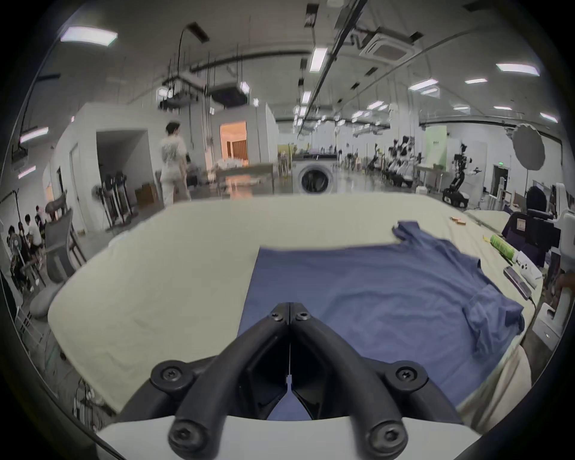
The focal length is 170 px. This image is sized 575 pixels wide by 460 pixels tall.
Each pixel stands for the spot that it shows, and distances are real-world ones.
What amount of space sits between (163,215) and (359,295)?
1.07m

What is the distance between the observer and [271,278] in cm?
37.6

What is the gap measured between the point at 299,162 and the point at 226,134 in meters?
5.94

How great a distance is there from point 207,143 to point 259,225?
268.67 inches

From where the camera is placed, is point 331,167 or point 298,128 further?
point 298,128

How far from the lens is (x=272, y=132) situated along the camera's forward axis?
6.76 metres

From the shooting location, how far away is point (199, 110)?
15.900 feet

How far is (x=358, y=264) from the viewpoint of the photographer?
0.40 metres

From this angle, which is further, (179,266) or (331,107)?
(331,107)

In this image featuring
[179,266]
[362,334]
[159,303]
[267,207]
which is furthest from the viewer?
[267,207]

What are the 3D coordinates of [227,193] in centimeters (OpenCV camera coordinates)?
(-122.2, -75.6, 325.0)

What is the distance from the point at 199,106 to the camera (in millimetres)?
4761

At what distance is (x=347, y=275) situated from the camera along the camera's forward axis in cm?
37.0

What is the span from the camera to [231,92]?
166.53 inches

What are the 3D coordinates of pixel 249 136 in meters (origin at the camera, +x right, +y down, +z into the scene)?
(-1.558, -3.787, 6.043)

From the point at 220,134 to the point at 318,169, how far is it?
600.9cm

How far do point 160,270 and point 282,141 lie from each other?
830.3cm

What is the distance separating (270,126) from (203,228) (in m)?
7.38

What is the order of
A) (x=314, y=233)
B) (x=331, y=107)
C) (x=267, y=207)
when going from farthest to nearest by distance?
(x=331, y=107), (x=267, y=207), (x=314, y=233)

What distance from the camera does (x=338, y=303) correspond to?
0.994ft

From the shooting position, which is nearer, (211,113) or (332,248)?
(332,248)

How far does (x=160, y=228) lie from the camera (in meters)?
0.66

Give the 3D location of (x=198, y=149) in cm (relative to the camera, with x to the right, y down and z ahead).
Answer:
(-347.9, -311.3, 550.6)
